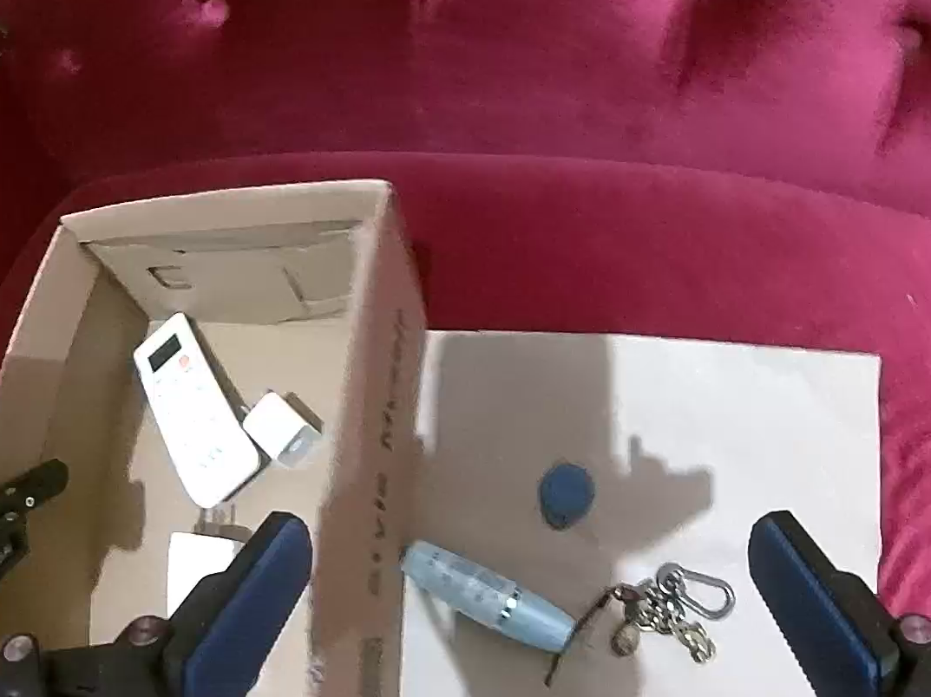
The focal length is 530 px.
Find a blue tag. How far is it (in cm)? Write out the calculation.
Location: (565, 494)
Edges: (551, 466), (579, 521)
Size in pixels = √((579 - 551)² + (521 - 466)²) = 62 px
Physical size ≈ 3.2 cm
Distance from the camera = focal length · physical size / size in pixels = 530 · 3.2 / 62 = 27.4 cm
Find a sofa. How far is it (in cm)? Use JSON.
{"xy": [630, 22], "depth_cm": 29.4}
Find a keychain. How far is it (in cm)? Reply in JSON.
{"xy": [678, 610], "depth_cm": 24.1}
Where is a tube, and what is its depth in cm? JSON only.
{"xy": [487, 592], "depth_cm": 22.6}
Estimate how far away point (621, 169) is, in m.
0.374
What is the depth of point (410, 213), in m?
0.348
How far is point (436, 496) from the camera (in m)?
0.267
